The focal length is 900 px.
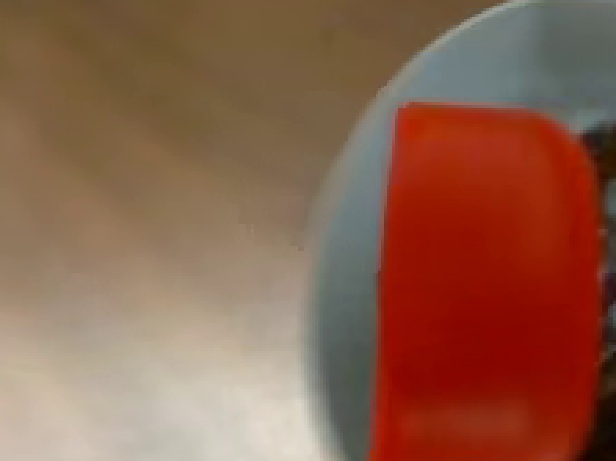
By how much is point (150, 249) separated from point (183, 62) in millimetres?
92

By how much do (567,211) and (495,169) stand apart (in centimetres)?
1.0

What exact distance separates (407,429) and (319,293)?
0.11 meters

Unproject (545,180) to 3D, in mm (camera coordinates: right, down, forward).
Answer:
(29, -6, 107)

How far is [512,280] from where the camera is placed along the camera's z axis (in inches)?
4.06

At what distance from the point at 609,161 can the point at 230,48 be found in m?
0.24

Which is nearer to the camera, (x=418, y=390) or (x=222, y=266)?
(x=418, y=390)

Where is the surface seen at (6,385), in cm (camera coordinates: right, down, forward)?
(-17.5, 9.1, 54.3)

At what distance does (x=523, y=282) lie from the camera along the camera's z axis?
0.10 meters

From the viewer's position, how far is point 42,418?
19.69 inches

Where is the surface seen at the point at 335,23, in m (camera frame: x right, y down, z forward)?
(0.012, -0.082, 0.357)

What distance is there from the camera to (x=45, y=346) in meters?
0.51

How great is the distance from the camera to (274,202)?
371mm

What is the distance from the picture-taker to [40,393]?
50.7cm

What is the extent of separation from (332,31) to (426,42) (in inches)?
2.12

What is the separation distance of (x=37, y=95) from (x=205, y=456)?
0.28m

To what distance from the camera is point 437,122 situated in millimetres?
114

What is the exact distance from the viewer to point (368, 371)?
211mm

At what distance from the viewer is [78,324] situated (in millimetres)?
484
